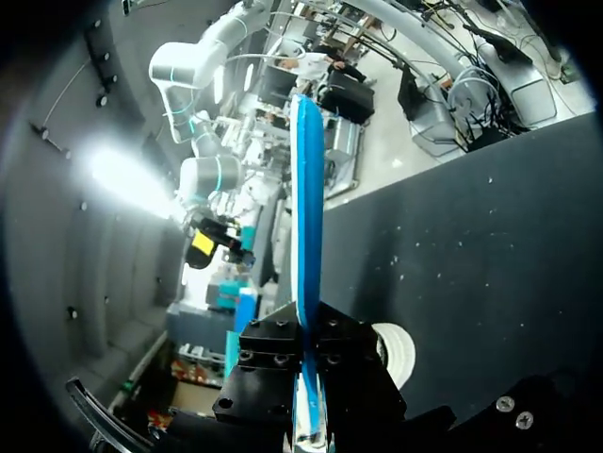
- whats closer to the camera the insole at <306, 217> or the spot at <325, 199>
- The insole at <306, 217>
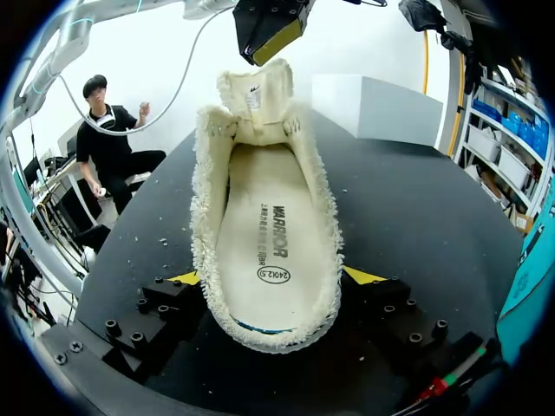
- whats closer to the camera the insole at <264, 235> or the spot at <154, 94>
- The insole at <264, 235>
